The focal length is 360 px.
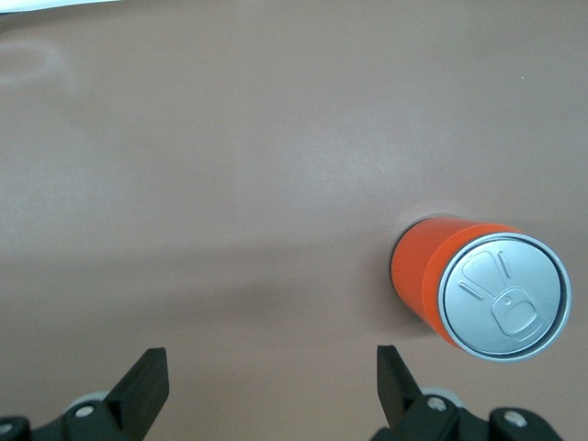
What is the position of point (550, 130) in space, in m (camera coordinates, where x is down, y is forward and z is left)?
(-0.163, 0.622, -0.450)

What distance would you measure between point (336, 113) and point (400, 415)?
1.882ft

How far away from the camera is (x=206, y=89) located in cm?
62.9

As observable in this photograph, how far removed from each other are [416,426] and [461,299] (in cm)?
39.3

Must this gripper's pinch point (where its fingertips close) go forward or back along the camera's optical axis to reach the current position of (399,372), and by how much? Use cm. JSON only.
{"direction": "back", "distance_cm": 3.9}

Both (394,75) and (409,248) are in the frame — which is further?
(394,75)

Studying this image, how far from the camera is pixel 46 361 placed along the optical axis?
66.5 cm

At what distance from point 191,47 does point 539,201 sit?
2.226ft

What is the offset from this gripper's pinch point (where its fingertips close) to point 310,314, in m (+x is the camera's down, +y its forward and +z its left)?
(0.110, 0.487, -0.038)

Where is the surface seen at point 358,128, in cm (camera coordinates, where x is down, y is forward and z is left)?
(-16.6, 62.9, -11.0)

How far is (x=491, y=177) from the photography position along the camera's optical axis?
2.066ft

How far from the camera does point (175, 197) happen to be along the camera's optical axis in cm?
64.2

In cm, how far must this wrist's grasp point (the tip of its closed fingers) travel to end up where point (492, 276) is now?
37.7

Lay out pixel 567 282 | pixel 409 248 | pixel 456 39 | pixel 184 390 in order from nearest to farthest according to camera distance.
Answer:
1. pixel 567 282
2. pixel 409 248
3. pixel 456 39
4. pixel 184 390

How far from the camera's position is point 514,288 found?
0.44 m

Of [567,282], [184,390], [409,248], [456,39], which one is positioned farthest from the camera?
[184,390]

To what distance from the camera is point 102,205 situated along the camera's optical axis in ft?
2.12

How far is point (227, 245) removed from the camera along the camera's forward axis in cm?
64.6

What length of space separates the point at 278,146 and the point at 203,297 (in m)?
0.31

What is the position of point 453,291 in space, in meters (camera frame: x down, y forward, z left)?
(0.088, 0.444, -0.197)

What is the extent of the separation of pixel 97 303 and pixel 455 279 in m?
0.61

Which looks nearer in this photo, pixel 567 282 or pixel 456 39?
pixel 567 282

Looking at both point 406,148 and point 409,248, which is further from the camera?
point 406,148

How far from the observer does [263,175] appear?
637 millimetres

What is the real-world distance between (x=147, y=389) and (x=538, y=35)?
2.560 ft

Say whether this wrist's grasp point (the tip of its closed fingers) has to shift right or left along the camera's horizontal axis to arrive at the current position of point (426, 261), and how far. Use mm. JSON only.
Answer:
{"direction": "right", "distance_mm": 191}

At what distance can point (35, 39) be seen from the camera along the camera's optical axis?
62.9 cm
